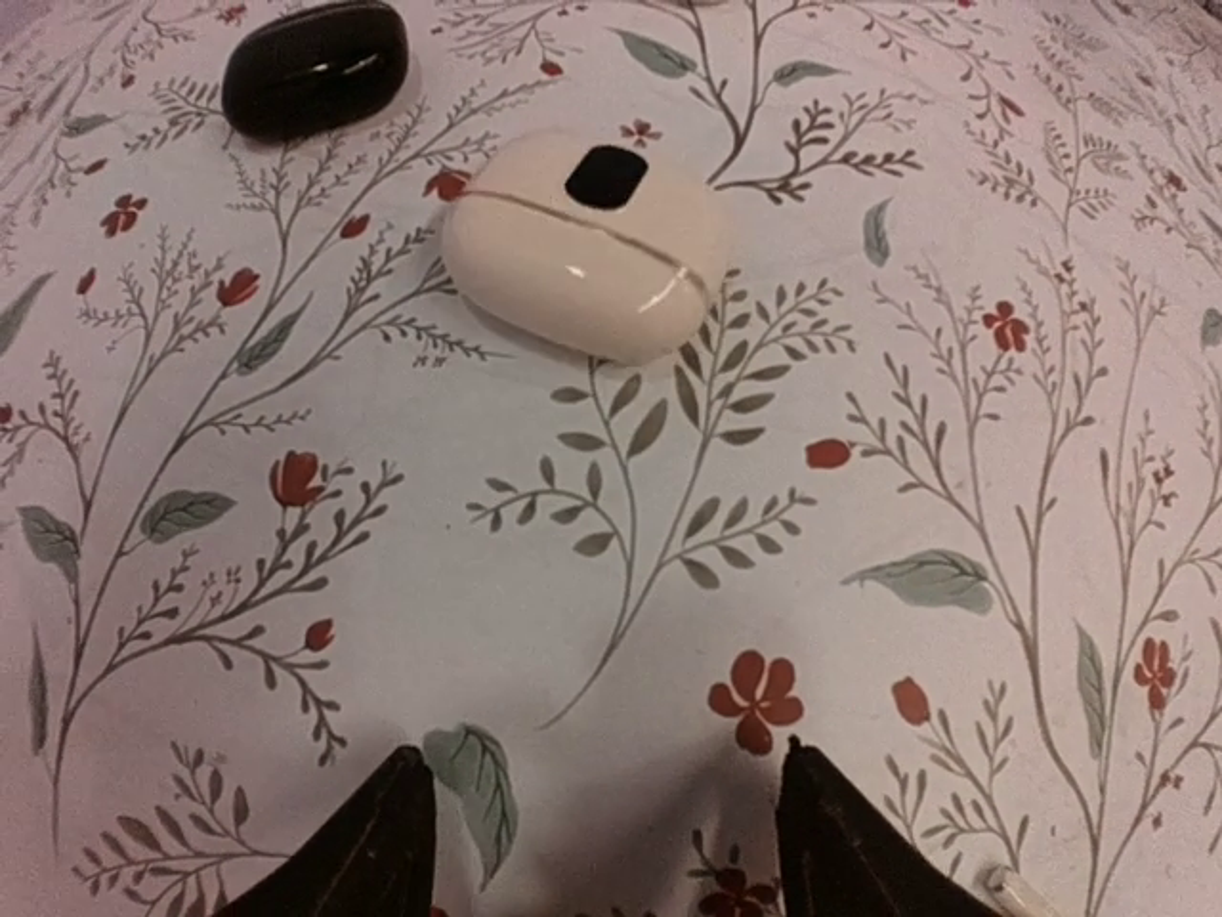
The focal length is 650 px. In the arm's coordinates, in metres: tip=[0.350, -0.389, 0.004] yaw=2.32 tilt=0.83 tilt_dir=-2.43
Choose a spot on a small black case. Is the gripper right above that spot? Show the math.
Small black case: pixel (319, 67)
Spot straight below the gripper: (607, 776)
Gap right in the picture ~ -0.074 m
Gap up in the picture ~ 0.154 m
Picture right, in the arm's axes = (cos(yaw), sin(yaw)) = (cos(2.32), sin(2.32)) = (-0.681, 0.732)
Picture up, in the arm's axes = (-sin(yaw), cos(yaw)) = (-0.732, -0.681)
Move = gap right * picture right + gap up * picture up = -0.074 * (-0.681, 0.732) + 0.154 * (-0.732, -0.681) = (-0.062, -0.159) m
Target = tip + move = (0.350, -0.389) + (-0.062, -0.159) = (0.288, -0.548) m
Length of the move = sqrt((-0.062)**2 + (-0.159)**2) = 0.171 m
Lined up (within 0.02 m)? 0.171 >= 0.02, so no
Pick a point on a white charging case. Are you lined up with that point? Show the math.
White charging case: pixel (587, 243)
Spot straight below the gripper: (607, 776)
Gap right in the picture ~ -0.004 m
Gap up in the picture ~ 0.088 m
Picture right, in the arm's axes = (cos(yaw), sin(yaw)) = (cos(2.32), sin(2.32)) = (-0.681, 0.732)
Picture up, in the arm's axes = (-sin(yaw), cos(yaw)) = (-0.732, -0.681)
Move = gap right * picture right + gap up * picture up = -0.004 * (-0.681, 0.732) + 0.088 * (-0.732, -0.681) = (-0.062, -0.063) m
Target = tip + move = (0.350, -0.389) + (-0.062, -0.063) = (0.288, -0.452) m
Length of the move = sqrt((-0.062)**2 + (-0.063)**2) = 0.088 m
Lined up (within 0.02 m)? 0.088 >= 0.02, so no
